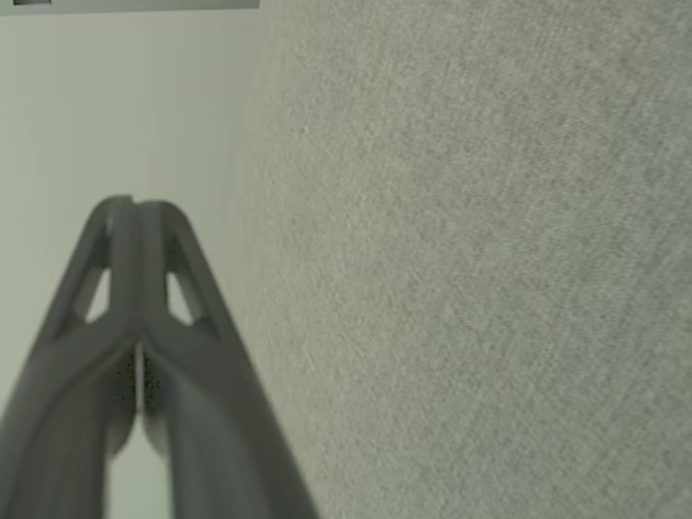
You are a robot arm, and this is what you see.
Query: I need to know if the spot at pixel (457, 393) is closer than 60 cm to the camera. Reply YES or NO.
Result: YES.
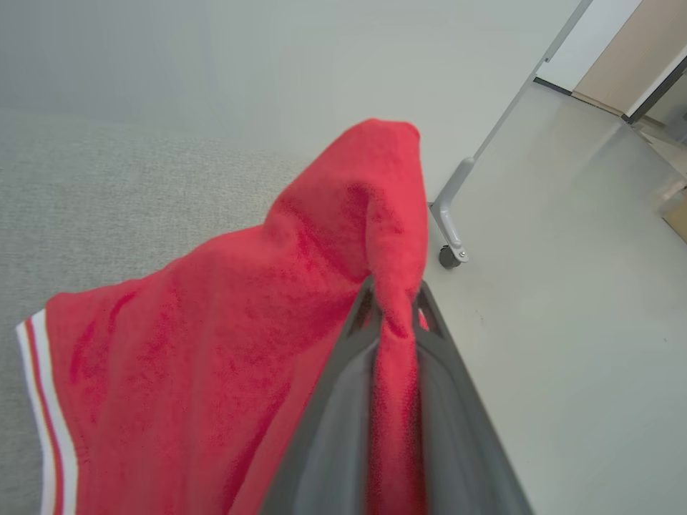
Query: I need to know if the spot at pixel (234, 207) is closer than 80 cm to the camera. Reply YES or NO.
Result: YES.
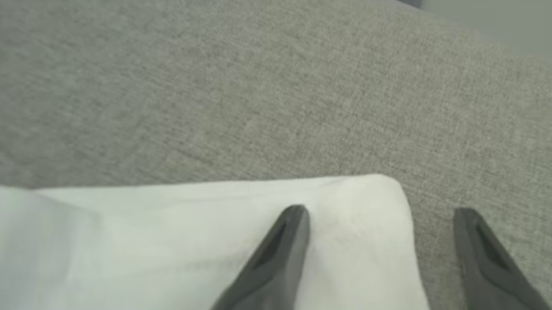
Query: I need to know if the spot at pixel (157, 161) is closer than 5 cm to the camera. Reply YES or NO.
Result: NO.
